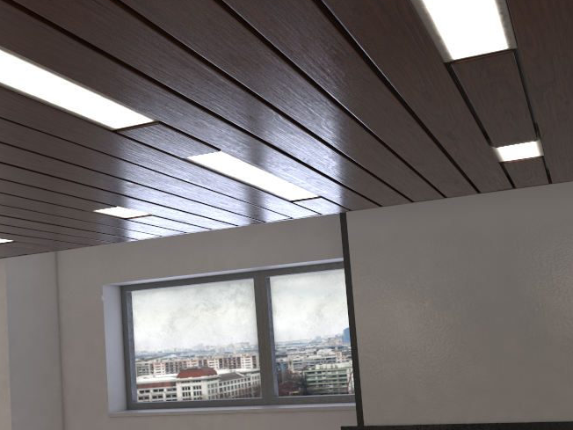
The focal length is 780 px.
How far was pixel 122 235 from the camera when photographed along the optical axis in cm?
587

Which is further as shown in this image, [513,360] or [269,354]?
[269,354]

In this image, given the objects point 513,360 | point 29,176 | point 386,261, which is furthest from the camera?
point 386,261

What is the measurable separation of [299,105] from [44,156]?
3.95ft

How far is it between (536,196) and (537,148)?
247 cm

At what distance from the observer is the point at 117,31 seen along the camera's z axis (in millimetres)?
2157

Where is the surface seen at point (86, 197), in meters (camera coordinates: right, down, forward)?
(-1.13, -0.10, 4.35)

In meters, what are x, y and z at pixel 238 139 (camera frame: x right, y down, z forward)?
(-0.21, -0.33, 3.39)

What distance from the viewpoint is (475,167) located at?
4.43 metres

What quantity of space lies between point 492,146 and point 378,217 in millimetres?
2929

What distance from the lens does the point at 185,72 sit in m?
2.52

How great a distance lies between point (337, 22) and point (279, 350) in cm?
621

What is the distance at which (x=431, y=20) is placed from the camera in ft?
7.62

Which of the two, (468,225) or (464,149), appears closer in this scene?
(464,149)

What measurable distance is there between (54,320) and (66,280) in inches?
18.5

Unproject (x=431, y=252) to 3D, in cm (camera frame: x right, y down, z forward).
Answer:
(123, 32, 670)

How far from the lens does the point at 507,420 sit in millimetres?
6314

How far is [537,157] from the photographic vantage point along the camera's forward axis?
433cm

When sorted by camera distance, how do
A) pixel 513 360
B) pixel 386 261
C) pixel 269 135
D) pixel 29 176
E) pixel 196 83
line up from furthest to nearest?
1. pixel 386 261
2. pixel 513 360
3. pixel 29 176
4. pixel 269 135
5. pixel 196 83

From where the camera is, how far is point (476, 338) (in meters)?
6.48

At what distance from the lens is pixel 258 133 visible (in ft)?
10.9

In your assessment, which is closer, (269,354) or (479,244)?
(479,244)

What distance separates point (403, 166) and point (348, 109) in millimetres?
1216
